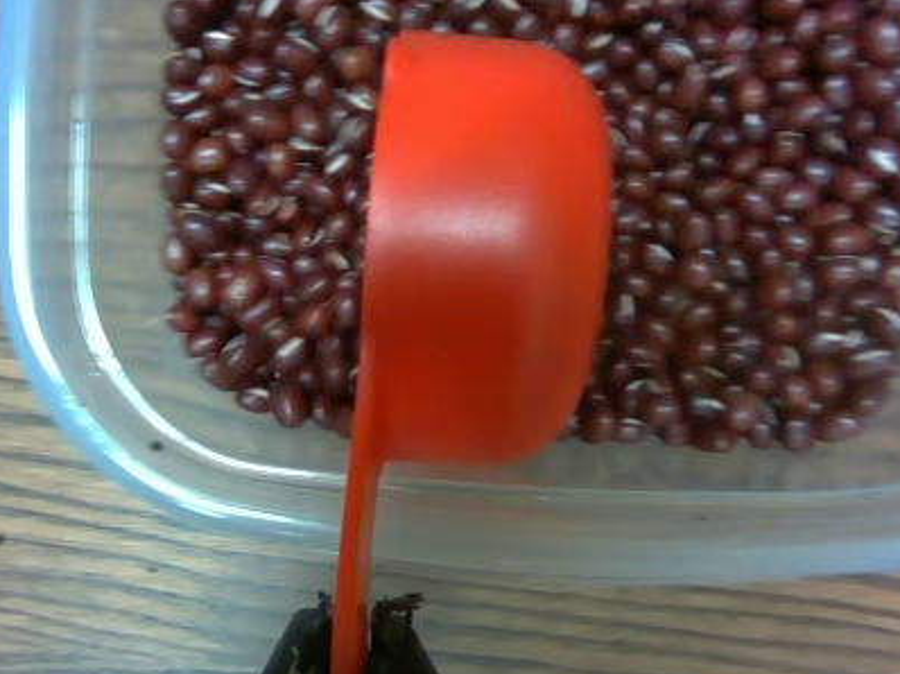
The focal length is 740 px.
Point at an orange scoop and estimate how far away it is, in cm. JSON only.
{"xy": [489, 227], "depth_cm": 9.0}
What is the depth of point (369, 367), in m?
0.093
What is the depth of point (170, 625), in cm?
17.7
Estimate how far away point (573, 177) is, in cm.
9.4
